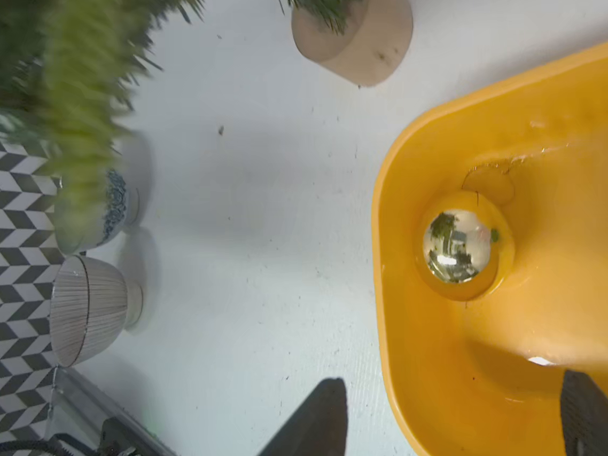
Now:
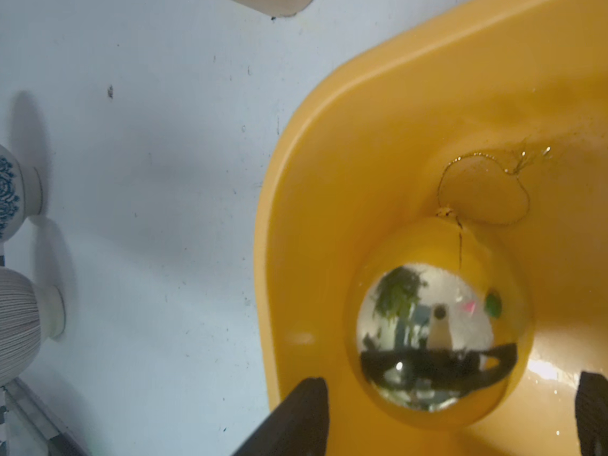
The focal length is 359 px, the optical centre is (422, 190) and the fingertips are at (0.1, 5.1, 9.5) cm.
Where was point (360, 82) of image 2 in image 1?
[434, 119]
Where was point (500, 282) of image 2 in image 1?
[499, 225]
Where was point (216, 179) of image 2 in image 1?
[303, 188]
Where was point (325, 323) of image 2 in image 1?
[397, 255]
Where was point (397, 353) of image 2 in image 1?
[444, 254]
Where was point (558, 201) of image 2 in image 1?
[528, 190]
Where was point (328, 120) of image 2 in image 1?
[419, 135]
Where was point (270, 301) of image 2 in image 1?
[379, 234]
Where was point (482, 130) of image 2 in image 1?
[489, 150]
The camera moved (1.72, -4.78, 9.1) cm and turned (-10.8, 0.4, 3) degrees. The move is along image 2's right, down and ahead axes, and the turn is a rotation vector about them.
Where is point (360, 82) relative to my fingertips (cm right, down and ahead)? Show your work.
In image 1: (434, 119)
Lens distortion: small
Corrected for the turn = (434, 119) rotated by (10.8, -0.4, -3) degrees = (426, 45)
Shift in x = 426 − 360 = 66 px
Pixels from centre = 426 − 422 = 4 px
Depth = (focal length × move right − pixels from centre × move ahead) ÷ shift = (359 × 1.72 − 4 × 9.1) ÷ 66 = (617.48 − 36.4) ÷ 66 = 581.08 ÷ 66 = 8.8 cm
Right of the camera = (x − centre x) × depth ÷ focal length = (360 − 422) × 8.8 ÷ 359 = -1.5 cm
Down from the camera = (y − centre y) × depth ÷ focal length = (82 − 190) × 8.8 ÷ 359 = -2.6 cm
From the fingertips = (right, down, depth) − fingertips = (-1.5, -2.6, 8.8) − (0.1, 5.1, 9.5) = (-1.6, -7.7, -0.7) cm
Would closing now pinch that exact spot? no
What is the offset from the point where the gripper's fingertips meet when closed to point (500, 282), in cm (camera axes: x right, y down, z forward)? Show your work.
In image 1: (499, 225)
Lens distortion: small
Corrected for the turn = (499, 225) rotated by (10.8, -0.4, -3) degrees = (496, 153)
Shift in y = 153 − 282 = -129 px
Pixels from centre = 153 − 190 = -37 px
Depth = (focal length × move down − pixels from centre × move ahead) ÷ shift = (359 × (-4.78) − (-37) × 9.1) ÷ (-129) = (-1716.02 − (-336.7)) ÷ (-129) = -1379.32 ÷ (-129) = 10.7 cm
Right of the camera = (x − centre x) × depth ÷ focal length = (500 − 422) × 10.7 ÷ 359 = 2.3 cm
Down from the camera = (y − centre y) × depth ÷ focal length = (282 − 190) × 10.7 ÷ 359 = 2.7 cm
From the fingertips = (right, down, depth) − fingertips = (2.3, 2.7, 10.7) − (0.1, 5.1, 9.5) = (2.2, -2.4, 1.2) cm
Would closing now pinch that exact spot? no
